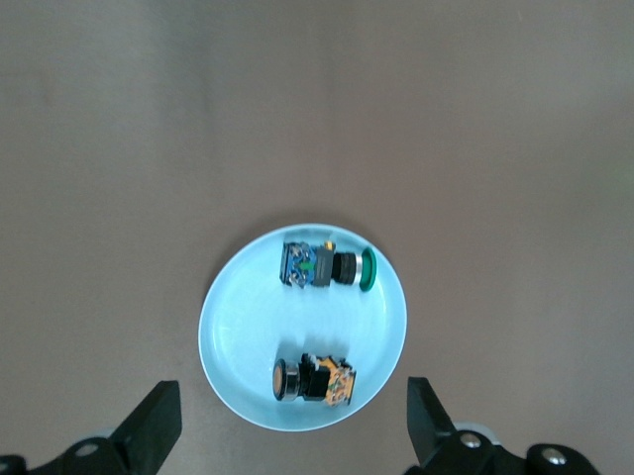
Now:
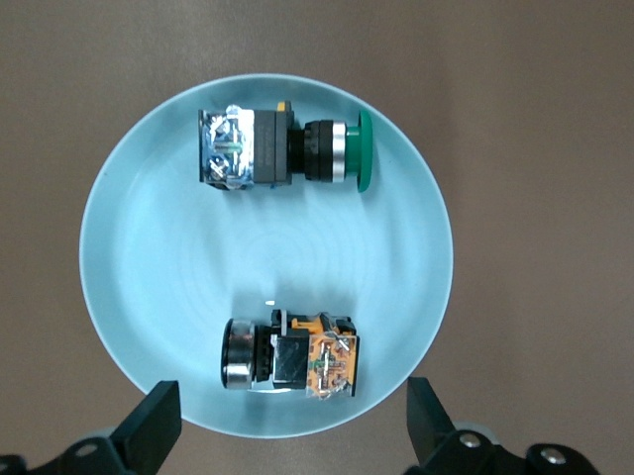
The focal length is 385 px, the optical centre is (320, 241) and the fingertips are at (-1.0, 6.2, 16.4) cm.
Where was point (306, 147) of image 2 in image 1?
[342, 269]
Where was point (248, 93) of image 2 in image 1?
[308, 232]
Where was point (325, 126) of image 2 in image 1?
[352, 257]
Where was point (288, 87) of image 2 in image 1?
[332, 233]
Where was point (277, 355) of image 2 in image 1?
[312, 381]
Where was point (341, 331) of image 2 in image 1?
[343, 367]
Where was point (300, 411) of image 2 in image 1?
[313, 414]
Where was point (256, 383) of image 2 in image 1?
[297, 398]
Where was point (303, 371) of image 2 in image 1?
[324, 391]
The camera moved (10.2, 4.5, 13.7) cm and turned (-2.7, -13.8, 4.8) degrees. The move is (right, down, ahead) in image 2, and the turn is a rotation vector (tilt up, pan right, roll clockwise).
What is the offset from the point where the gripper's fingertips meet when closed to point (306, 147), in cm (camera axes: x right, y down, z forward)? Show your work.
In image 1: (342, 269)
Lens distortion: small
Without the rotation = (342, 269) rotated by (2.7, 13.8, -4.8) degrees = (440, 246)
Parallax in x = 440 - 306 = 134 px
Pixels from centre = 440 - 320 = 120 px
Depth = (focal length × move right - pixels from centre × move ahead) / parallax = (385 × 10.2 - 120 × 13.7) / 134 = (3927 - 1644) / 134 = 2283 / 134 = 17.0 cm
Right of the camera = (x - centre x) × depth / focal length = (306 - 320) × 17.0 / 385 = -0.6 cm
Down from the camera = (y - centre y) × depth / focal length = (147 - 241) × 17.0 / 385 = -4.2 cm
From the fingertips = (right, down, depth) - fingertips = (-0.6, -4.2, 17.0) - (-1.0, 6.2, 16.4) = (0.4, -10.4, 0.6) cm
Between the fingers? no
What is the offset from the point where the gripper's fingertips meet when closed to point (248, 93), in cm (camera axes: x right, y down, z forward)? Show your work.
In image 1: (308, 232)
Lens distortion: small
Without the rotation = (308, 232) rotated by (2.7, 13.8, -4.8) degrees = (400, 210)
Parallax in x = 400 - 248 = 152 px
Pixels from centre = 400 - 320 = 80 px
Depth = (focal length × move right - pixels from centre × move ahead) / parallax = (385 × 10.2 - 80 × 13.7) / 152 = (3927 - 1096) / 152 = 2831 / 152 = 18.6 cm
Right of the camera = (x - centre x) × depth / focal length = (248 - 320) × 18.6 / 385 = -3.5 cm
Down from the camera = (y - centre y) × depth / focal length = (93 - 241) × 18.6 / 385 = -7.2 cm
From the fingertips = (right, down, depth) - fingertips = (-3.5, -7.2, 18.6) - (-1.0, 6.2, 16.4) = (-2.5, -13.4, 2.2) cm
Between the fingers? no
